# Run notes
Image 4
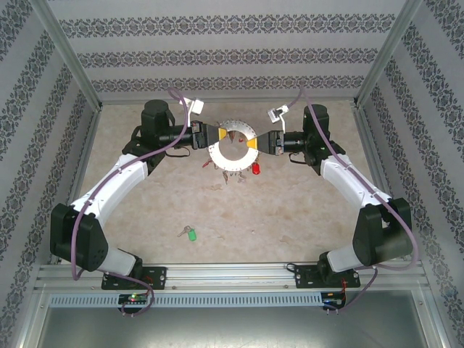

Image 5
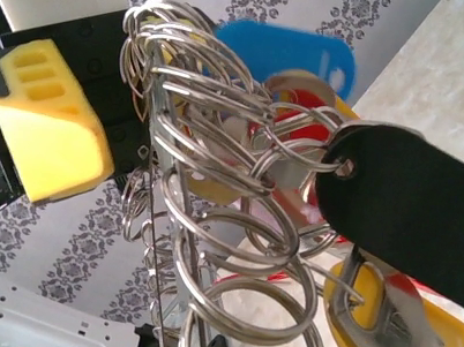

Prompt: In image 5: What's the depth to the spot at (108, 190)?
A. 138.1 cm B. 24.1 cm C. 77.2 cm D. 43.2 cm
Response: C. 77.2 cm

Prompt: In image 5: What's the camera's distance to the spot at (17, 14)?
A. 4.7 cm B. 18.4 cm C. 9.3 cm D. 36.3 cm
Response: B. 18.4 cm

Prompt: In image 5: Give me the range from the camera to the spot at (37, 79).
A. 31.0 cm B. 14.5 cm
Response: B. 14.5 cm

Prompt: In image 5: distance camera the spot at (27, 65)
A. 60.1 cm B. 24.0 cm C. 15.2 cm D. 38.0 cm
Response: C. 15.2 cm

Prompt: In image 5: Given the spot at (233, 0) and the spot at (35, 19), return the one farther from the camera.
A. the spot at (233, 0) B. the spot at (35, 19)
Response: A. the spot at (233, 0)

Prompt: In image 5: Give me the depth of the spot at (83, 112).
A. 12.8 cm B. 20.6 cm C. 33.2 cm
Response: A. 12.8 cm

